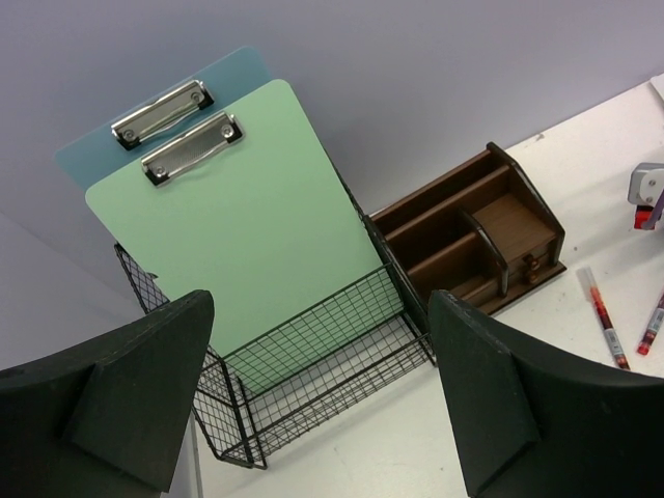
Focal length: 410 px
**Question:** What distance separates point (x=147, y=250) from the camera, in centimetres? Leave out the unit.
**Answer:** 39

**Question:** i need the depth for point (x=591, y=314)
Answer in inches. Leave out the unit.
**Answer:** 19

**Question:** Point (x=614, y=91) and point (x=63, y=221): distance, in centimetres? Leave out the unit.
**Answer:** 82

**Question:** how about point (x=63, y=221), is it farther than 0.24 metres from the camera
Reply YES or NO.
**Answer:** YES

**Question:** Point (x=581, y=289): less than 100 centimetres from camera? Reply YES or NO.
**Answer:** YES

